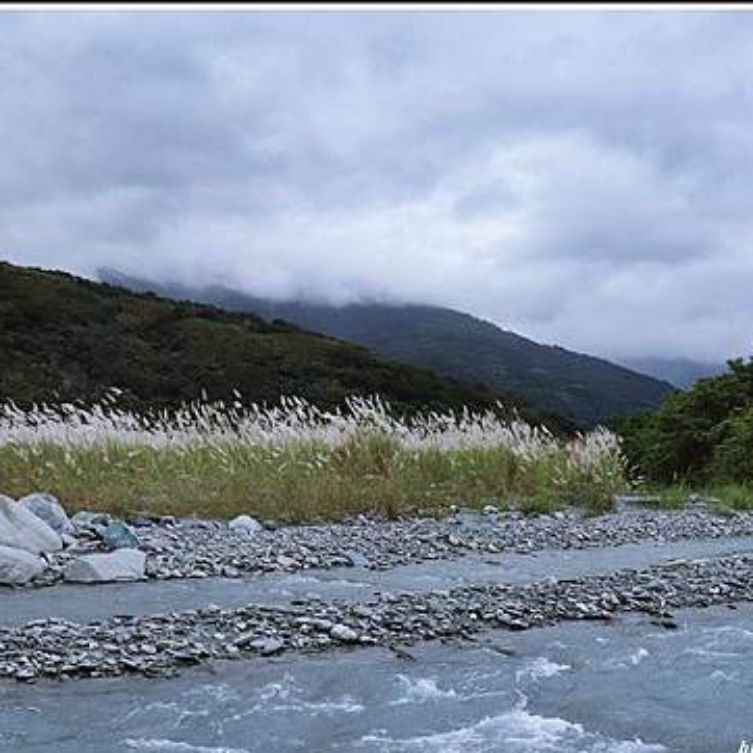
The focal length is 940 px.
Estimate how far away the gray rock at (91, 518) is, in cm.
903.1
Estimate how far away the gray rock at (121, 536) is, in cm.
832.0
